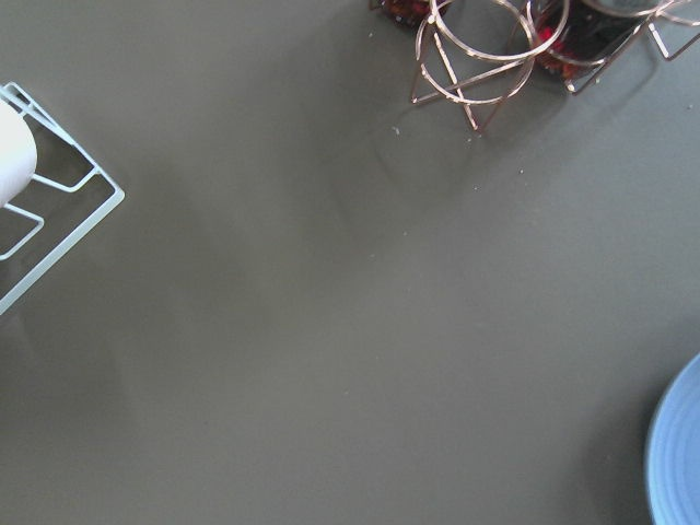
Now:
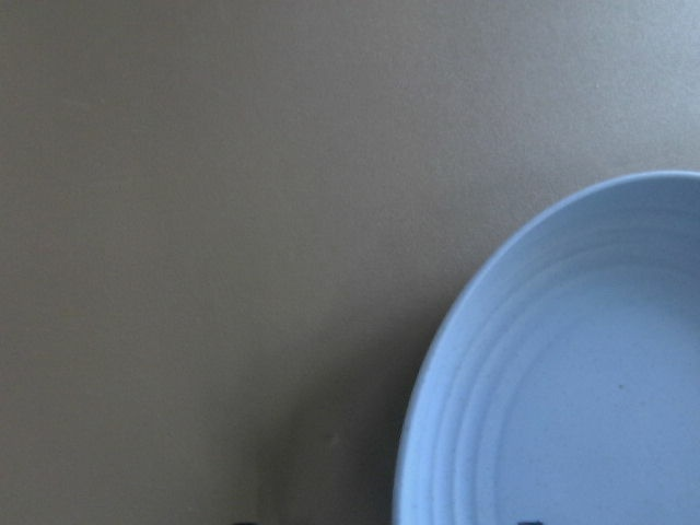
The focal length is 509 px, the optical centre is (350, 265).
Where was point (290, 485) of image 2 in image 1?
[593, 475]
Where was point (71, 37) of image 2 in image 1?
[475, 295]
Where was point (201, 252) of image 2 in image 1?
[541, 380]
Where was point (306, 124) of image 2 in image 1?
[575, 315]
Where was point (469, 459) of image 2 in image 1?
[672, 462]
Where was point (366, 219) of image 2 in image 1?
[609, 355]
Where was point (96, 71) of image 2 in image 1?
[487, 308]
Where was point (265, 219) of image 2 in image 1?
[565, 362]
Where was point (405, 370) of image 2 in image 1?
[636, 423]
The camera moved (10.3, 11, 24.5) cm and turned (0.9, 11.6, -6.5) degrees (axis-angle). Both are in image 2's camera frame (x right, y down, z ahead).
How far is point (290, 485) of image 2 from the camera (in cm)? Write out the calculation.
Same point in image 1: (593, 475)
Lens distortion: small
With the camera's turn undone = (593, 475) rotated by (-0.9, -11.6, 6.5) degrees = (454, 489)
Parallax in x = 454 - 290 = 164 px
Pixels from centre = 454 - 350 = 104 px
Depth = (focal length * move right - pixels from centre * move ahead) / parallax = (509 * 10.3 - 104 * 24.5) / 164 = (5242.7 - 2548) / 164 = 2694.7 / 164 = 16.4 cm
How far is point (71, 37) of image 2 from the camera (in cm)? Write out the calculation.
Same point in image 1: (475, 295)
Lens distortion: small
With the camera's turn undone = (475, 295) rotated by (-0.9, -11.6, 6.5) degrees = (365, 310)
Parallax in x = 365 - 71 = 294 px
Pixels from centre = 365 - 350 = 15 px
Depth = (focal length * move right - pixels from centre * move ahead) / parallax = (509 * 10.3 - 15 * 24.5) / 294 = (5242.7 - 367.5) / 294 = 4875.2 / 294 = 16.6 cm
